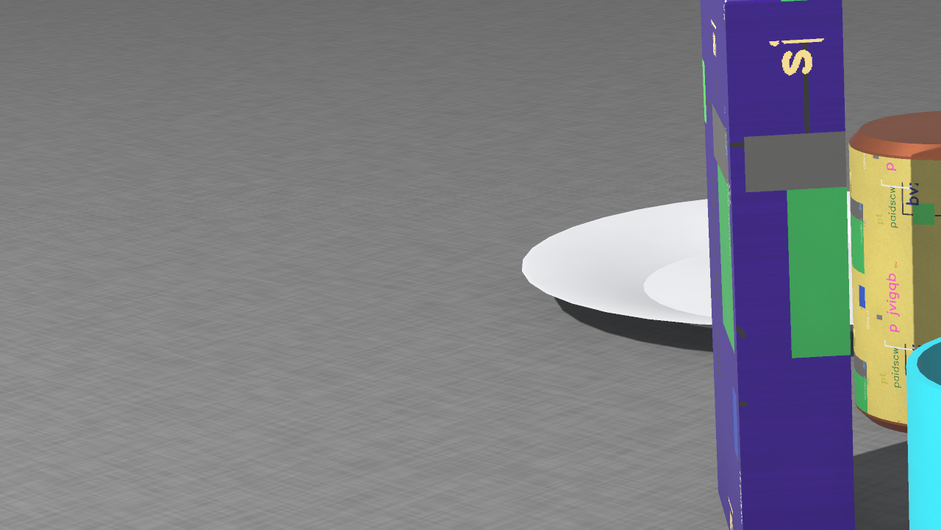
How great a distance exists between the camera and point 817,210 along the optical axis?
2.739 ft

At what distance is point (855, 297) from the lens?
1.020 m

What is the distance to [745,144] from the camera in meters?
0.830

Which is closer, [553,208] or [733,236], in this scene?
[733,236]

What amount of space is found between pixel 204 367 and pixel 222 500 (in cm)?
18.4

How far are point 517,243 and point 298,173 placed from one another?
24.1 centimetres

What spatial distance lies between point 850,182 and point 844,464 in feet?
0.612

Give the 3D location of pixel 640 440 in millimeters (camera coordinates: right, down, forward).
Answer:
(64, 66, 1020)

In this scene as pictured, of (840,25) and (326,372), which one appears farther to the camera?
(326,372)

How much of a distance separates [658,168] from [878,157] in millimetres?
524

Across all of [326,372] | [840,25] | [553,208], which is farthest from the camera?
[553,208]

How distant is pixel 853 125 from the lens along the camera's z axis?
1.602 metres

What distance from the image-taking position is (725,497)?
92.4 cm

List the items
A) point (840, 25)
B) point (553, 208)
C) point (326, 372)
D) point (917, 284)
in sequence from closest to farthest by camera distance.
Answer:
point (840, 25) → point (917, 284) → point (326, 372) → point (553, 208)

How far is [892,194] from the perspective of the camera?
98.7 cm

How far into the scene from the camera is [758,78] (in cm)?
82.5

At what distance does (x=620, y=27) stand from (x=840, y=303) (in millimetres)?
1200

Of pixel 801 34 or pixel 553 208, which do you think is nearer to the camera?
pixel 801 34

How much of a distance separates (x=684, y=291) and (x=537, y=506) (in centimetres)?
28.9

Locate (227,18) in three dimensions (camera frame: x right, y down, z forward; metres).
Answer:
(-0.196, -0.199, 2.191)

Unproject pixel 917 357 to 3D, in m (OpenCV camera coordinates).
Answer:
(0.131, 0.027, 0.797)

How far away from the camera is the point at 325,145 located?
1635 mm

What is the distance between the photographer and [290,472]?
1.007 m
